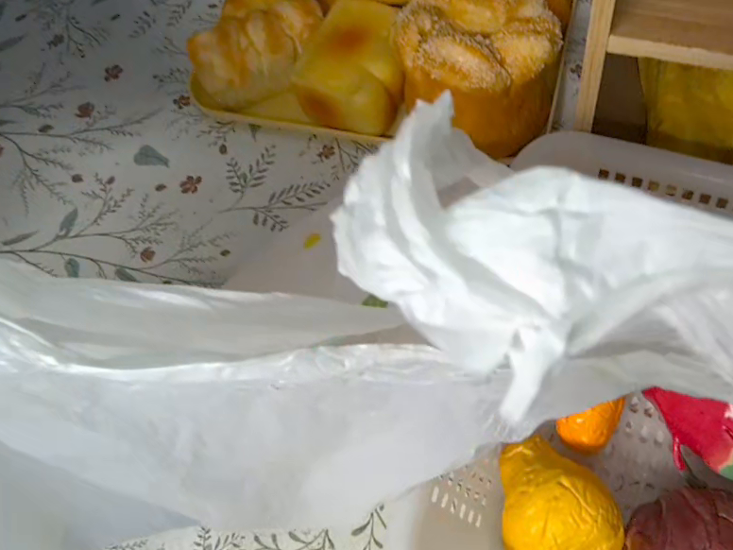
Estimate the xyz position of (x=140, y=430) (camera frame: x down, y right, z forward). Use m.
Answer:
(0.042, -0.062, 0.208)

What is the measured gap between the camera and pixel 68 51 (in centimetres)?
63.9

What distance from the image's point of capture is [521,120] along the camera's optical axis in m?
0.452

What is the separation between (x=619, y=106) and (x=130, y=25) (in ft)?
1.462

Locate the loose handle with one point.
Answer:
(570, 275)

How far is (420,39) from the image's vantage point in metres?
0.441

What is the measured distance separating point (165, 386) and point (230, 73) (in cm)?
39.4

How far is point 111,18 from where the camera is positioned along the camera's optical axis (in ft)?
2.117

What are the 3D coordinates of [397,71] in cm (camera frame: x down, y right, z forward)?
(-14.8, 2.6, 49.5)

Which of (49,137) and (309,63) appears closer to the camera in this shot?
(309,63)

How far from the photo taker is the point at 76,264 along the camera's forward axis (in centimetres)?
54.2

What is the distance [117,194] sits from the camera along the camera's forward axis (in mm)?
561

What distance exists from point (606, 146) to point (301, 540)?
0.293 metres

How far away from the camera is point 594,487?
1.054ft

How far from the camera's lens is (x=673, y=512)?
30.9 centimetres

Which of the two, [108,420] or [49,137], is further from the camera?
[49,137]

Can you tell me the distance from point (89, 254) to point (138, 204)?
4.8cm
